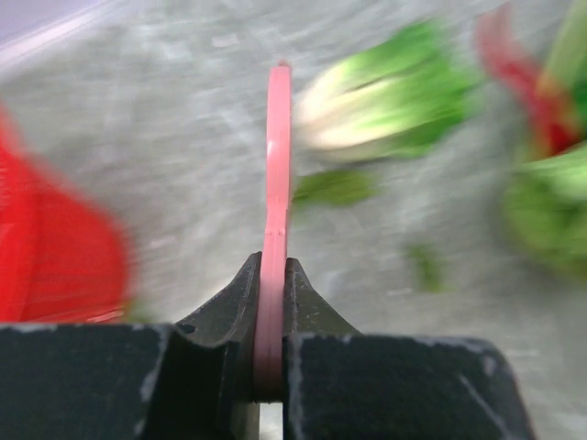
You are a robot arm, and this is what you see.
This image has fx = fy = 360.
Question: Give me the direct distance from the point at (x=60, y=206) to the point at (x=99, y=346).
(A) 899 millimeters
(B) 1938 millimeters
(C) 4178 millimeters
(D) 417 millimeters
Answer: (D) 417 millimeters

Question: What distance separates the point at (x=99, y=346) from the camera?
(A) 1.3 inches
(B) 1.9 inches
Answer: (A) 1.3 inches

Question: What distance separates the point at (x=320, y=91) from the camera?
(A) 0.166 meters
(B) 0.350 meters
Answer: (B) 0.350 meters

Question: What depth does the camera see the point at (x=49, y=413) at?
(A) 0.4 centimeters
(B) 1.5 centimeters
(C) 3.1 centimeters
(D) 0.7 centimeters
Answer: (C) 3.1 centimeters

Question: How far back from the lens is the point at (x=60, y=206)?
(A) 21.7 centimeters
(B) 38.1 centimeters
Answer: (B) 38.1 centimeters

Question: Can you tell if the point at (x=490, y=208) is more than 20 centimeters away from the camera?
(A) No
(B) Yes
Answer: (B) Yes

